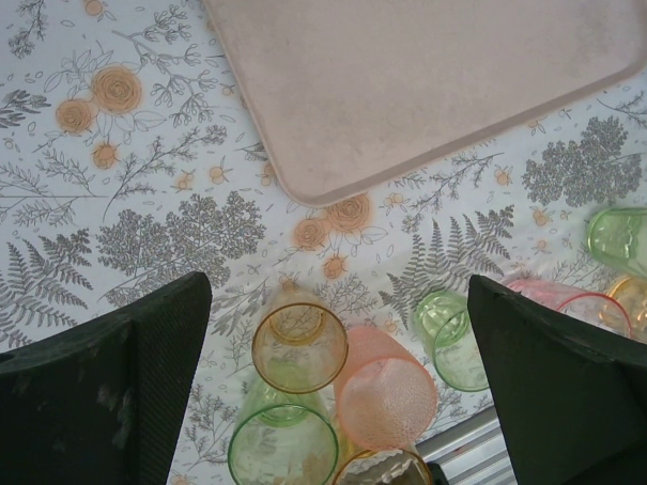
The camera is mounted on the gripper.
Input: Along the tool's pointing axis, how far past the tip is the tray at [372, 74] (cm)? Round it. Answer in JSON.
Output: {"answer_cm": 26}
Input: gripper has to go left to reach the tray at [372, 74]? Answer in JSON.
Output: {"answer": false}
